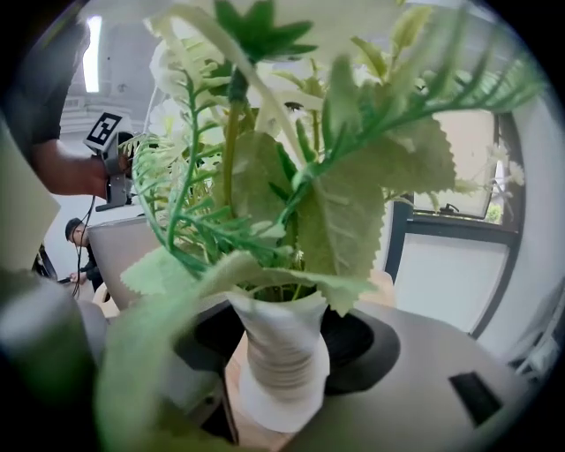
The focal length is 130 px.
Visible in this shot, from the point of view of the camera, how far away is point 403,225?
534 mm

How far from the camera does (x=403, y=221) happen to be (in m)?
0.531

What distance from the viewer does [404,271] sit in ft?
1.827

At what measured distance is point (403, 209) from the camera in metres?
0.525

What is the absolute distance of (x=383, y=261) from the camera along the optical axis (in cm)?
61.0

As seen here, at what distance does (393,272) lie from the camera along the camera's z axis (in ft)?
1.880

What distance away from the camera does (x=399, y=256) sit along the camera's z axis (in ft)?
1.816

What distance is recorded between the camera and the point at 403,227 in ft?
1.755
